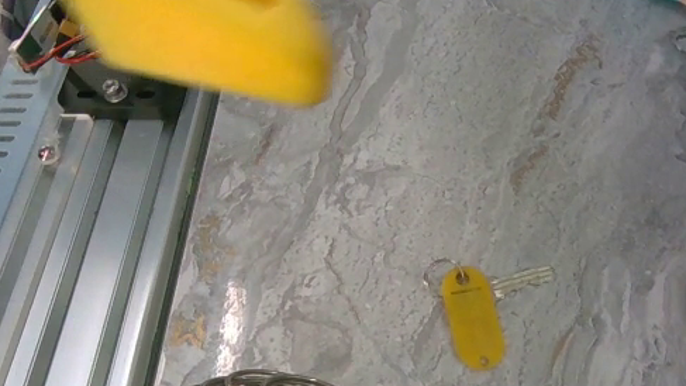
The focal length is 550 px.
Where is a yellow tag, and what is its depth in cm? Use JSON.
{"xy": [466, 292], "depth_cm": 25.5}
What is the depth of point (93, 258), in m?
0.28
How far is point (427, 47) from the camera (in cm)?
32.9
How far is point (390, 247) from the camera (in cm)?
27.1
